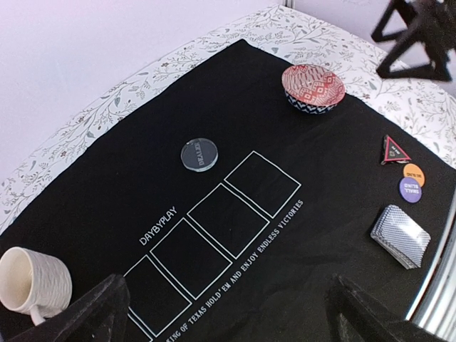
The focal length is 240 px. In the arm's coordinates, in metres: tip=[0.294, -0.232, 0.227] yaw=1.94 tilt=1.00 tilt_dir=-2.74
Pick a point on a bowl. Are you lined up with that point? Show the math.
Bowl: pixel (314, 89)
Where the gripper would land if lowered straight down: (234, 298)
Offset right in the image ≈ 0.165 m
Offset up in the image ≈ 0.358 m
Image right, in the arm's axes = (cos(yaw), sin(yaw)) = (cos(1.94), sin(1.94)) = (-0.361, 0.933)
Image up, in the arm's axes = (-sin(yaw), cos(yaw)) = (-0.933, -0.361)
Move = offset right × image right + offset up × image up = 0.165 × (-0.361, 0.933) + 0.358 × (-0.933, -0.361) = (-0.394, 0.025) m
Target = tip + move = (0.294, -0.232) + (-0.394, 0.025) = (-0.100, -0.207) m
Distance to move = √((-0.394)² + 0.025²) = 0.395 m
Lined up (within 0.02 m)? 0.395 ≥ 0.02, so no
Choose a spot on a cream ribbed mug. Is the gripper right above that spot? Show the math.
Cream ribbed mug: pixel (35, 281)
Where the gripper would land if lowered straight down: (234, 298)
Offset right in the image ≈ -0.250 m
Offset up in the image ≈ -0.012 m, after correcting for the viewing angle (in raw pixels, the point is above the landing spot)
Image right, in the arm's axes = (cos(yaw), sin(yaw)) = (cos(1.94), sin(1.94)) = (-0.361, 0.933)
Image up, in the arm's axes = (-sin(yaw), cos(yaw)) = (-0.933, -0.361)
Move = offset right × image right + offset up × image up = -0.250 × (-0.361, 0.933) + (-0.012) × (-0.933, -0.361) = (0.101, -0.229) m
Target = tip + move = (0.294, -0.232) + (0.101, -0.229) = (0.395, -0.461) m
Distance to move = √(0.101² + (-0.229)²) = 0.250 m
Lined up (within 0.02 m)? 0.250 ≥ 0.02, so no
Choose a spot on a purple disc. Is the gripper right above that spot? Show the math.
Purple disc: pixel (409, 187)
Where the gripper would land if lowered straight down: (234, 298)
Offset right in the image ≈ 0.300 m
Offset up in the image ≈ 0.141 m
Image right, in the arm's axes = (cos(yaw), sin(yaw)) = (cos(1.94), sin(1.94)) = (-0.361, 0.933)
Image up, in the arm's axes = (-sin(yaw), cos(yaw)) = (-0.933, -0.361)
Move = offset right × image right + offset up × image up = 0.300 × (-0.361, 0.933) + 0.141 × (-0.933, -0.361) = (-0.240, 0.229) m
Target = tip + move = (0.294, -0.232) + (-0.240, 0.229) = (0.054, -0.003) m
Distance to move = √((-0.240)² + 0.229²) = 0.332 m
Lined up (within 0.02 m)? 0.332 ≥ 0.02, so no
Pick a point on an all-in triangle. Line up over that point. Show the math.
All-in triangle: pixel (395, 154)
Where the gripper would land if lowered straight down: (234, 298)
Offset right in the image ≈ 0.290 m
Offset up in the image ≈ 0.203 m
Image right, in the arm's axes = (cos(yaw), sin(yaw)) = (cos(1.94), sin(1.94)) = (-0.361, 0.933)
Image up, in the arm's axes = (-sin(yaw), cos(yaw)) = (-0.933, -0.361)
Move = offset right × image right + offset up × image up = 0.290 × (-0.361, 0.933) + 0.203 × (-0.933, -0.361) = (-0.294, 0.197) m
Target = tip + move = (0.294, -0.232) + (-0.294, 0.197) = (0.000, -0.035) m
Distance to move = √((-0.294)² + 0.197²) = 0.354 m
Lined up before moving (within 0.02 m)? 0.354 ≥ 0.02, so no
